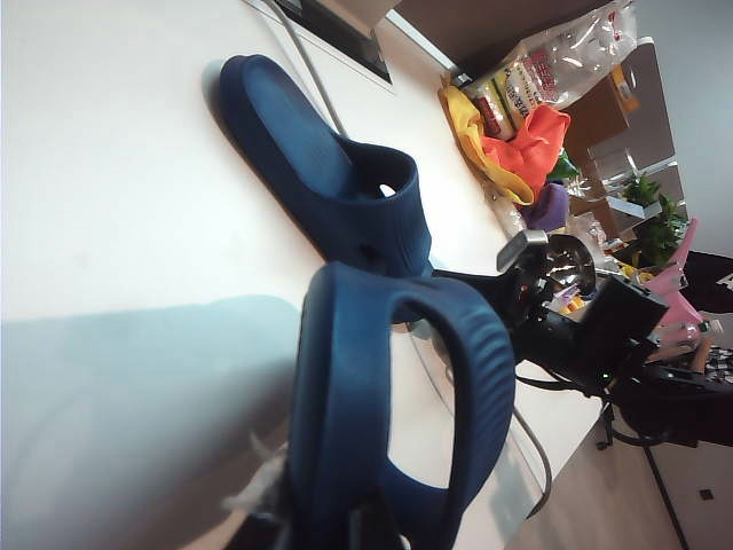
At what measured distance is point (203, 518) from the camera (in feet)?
0.88

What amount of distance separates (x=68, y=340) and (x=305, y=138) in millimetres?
248

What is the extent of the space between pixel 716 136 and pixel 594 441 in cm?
181.8

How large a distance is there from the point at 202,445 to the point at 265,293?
0.12 meters

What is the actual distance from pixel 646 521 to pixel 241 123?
140.05 inches

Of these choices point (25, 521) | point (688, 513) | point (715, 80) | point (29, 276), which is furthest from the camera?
point (688, 513)

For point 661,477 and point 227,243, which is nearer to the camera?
point 227,243

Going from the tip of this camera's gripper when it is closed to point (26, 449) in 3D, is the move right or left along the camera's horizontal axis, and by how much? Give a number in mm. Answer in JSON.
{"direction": "left", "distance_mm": 135}

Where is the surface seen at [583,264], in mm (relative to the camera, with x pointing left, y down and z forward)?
(-387, -23, 973)

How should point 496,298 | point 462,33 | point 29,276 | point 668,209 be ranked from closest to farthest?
point 29,276 → point 496,298 → point 462,33 → point 668,209

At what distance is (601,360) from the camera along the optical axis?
50.6 centimetres

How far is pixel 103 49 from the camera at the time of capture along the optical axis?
0.33m

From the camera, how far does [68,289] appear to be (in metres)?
0.25

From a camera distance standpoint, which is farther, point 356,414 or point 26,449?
point 26,449

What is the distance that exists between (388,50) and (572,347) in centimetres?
48.7

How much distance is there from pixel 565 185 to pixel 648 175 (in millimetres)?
1250

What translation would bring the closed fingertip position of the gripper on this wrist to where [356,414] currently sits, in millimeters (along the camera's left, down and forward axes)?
(-5, -9, 13)

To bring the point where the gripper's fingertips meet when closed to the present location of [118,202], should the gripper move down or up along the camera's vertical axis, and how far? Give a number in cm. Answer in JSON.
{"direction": "up", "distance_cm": 8.0}

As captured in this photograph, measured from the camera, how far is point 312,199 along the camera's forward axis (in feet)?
1.34

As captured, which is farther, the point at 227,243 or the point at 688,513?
the point at 688,513

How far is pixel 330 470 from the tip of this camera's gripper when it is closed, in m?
0.007

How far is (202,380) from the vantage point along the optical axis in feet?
0.98

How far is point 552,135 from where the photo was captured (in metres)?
0.86

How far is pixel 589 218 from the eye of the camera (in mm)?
1059

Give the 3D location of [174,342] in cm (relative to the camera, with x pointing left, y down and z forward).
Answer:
(11.3, 3.7, 29.2)

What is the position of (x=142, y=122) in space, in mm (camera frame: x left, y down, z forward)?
(150, -99, 335)

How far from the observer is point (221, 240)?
353 millimetres
